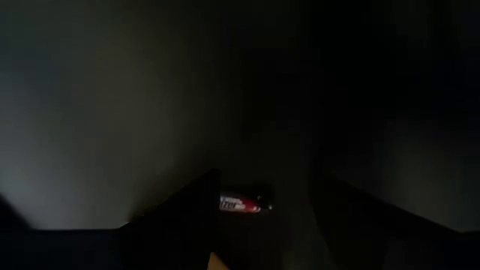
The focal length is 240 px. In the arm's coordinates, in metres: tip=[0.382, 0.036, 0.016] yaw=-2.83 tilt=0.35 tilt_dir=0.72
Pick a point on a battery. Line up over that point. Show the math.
Battery: at (241, 203)
Going straight down, the gripper lands at: (268, 169)
Offset right in the image ≈ -0.014 m
Offset up in the image ≈ -0.027 m
Image right, in the arm's axes = (cos(yaw), sin(yaw)) = (cos(-2.83), sin(-2.83)) = (-0.952, -0.307)
Image up, in the arm's axes = (-sin(yaw), cos(yaw)) = (0.307, -0.952)
Move = offset right · image right + offset up · image up = -0.014 · (-0.952, -0.307) + (-0.027) · (0.307, -0.952) = (0.005, 0.030) m
New position = tip + move = (0.382, 0.036) + (0.005, 0.030) = (0.387, 0.066) m
Distance to move = √(0.005² + 0.030²) = 0.030 m
Lined up already (within 0.02 m)? 0.030 ≥ 0.02, so no
